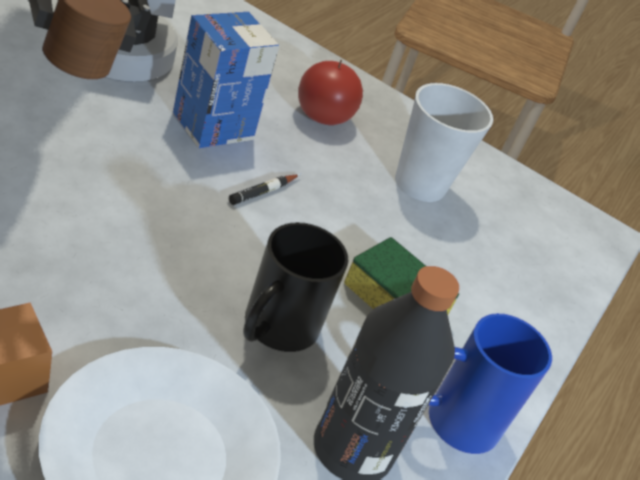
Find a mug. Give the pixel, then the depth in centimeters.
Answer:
[293,293], 72.9 centimeters

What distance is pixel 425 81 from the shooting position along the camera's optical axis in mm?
3003

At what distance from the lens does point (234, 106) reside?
3.079ft

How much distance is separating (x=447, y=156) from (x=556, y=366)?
0.811 feet

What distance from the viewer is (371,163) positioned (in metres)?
1.02

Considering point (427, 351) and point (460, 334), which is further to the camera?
point (460, 334)

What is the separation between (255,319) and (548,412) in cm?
148.2

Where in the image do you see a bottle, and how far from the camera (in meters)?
[388, 379], 0.615 meters

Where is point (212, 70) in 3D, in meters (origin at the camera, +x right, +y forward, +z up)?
(-0.109, 0.895, 0.172)

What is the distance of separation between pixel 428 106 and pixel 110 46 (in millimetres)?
515

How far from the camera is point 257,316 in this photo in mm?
713

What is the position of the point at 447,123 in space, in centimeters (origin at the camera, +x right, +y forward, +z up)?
(14.5, 100.1, 13.2)

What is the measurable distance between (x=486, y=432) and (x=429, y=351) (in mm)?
161

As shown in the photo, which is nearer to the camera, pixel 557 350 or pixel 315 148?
pixel 557 350

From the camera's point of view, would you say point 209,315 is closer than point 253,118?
Yes

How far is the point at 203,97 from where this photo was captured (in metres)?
0.92

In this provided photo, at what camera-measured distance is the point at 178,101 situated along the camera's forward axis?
0.97m

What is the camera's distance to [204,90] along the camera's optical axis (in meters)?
0.92

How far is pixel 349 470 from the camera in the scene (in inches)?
27.07
